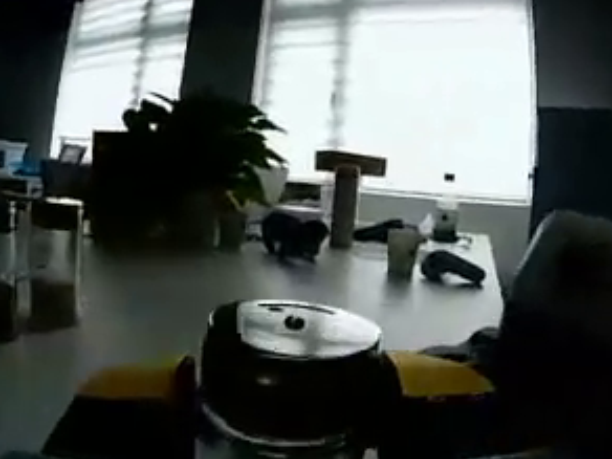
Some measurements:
I need to know which is nearer the camera, the spot at column 378, row 124 or the potted plant @ column 204, row 158.
Options: the potted plant @ column 204, row 158 | the spot at column 378, row 124
the potted plant @ column 204, row 158
The bottle @ column 286, row 428 is how far from the camera?
Options: 0.6 feet | 0.3 feet
0.3 feet
How far back from the lens is the spot at column 478, row 51?
Options: 7.0 feet | 12.2 feet
7.0 feet
